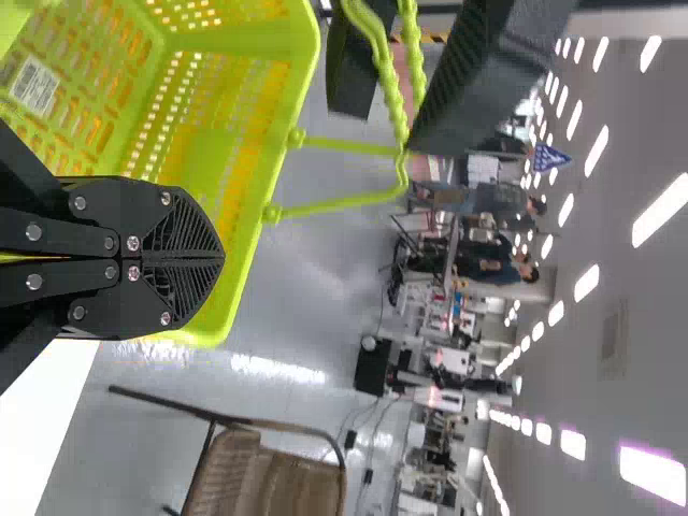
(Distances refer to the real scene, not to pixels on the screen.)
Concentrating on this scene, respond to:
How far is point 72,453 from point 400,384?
3468 millimetres

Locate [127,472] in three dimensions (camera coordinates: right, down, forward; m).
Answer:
(-0.811, 0.797, 1.537)

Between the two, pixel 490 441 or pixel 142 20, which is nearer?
pixel 142 20

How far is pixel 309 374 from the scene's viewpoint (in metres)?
3.12

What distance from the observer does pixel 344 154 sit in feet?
10.62

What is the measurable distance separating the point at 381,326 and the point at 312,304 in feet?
7.41

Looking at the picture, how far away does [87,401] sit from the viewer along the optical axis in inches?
52.82

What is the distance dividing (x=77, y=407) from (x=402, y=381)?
347.1 centimetres

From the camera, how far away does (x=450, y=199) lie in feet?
17.42

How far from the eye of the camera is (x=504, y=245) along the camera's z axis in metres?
5.91

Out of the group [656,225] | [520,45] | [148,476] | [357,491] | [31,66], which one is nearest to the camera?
[520,45]

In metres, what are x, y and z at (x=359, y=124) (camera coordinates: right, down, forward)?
(0.091, -1.110, 3.569)

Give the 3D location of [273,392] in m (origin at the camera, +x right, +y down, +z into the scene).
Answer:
(-0.461, 0.845, 2.595)

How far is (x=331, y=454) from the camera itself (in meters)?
3.98

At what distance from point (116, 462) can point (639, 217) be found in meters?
5.18

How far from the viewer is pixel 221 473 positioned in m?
1.38

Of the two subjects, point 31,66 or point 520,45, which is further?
point 31,66

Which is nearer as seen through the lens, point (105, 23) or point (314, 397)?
point (105, 23)

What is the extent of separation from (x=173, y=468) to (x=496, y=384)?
3.19 metres

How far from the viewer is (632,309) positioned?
14.273 feet

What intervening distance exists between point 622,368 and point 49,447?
510.5cm

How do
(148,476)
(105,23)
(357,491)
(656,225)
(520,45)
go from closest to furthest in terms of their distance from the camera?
(520,45), (105,23), (148,476), (656,225), (357,491)

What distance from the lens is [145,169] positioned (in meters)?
0.43
